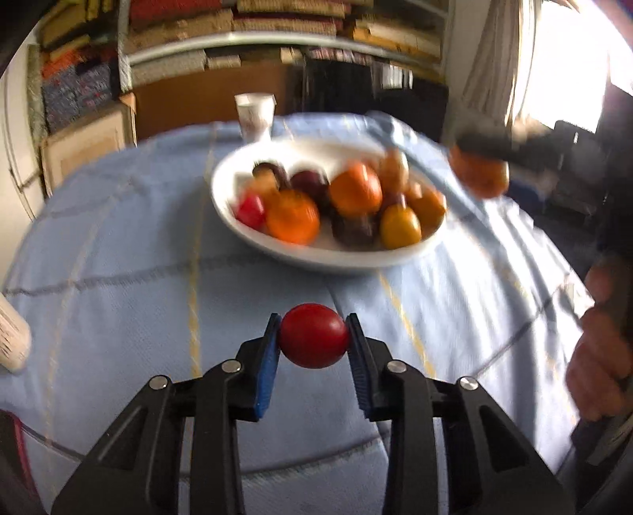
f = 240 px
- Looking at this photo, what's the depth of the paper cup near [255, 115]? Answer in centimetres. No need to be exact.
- approximately 37 centimetres
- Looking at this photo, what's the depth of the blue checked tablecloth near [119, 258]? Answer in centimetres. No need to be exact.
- approximately 19 centimetres
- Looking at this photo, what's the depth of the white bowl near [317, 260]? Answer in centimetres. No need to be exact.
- approximately 16 centimetres
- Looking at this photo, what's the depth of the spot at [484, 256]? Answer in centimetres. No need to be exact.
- approximately 24 centimetres
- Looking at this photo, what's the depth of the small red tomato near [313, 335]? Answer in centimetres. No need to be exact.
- approximately 10 centimetres
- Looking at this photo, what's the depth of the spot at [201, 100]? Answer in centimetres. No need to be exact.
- approximately 90 centimetres
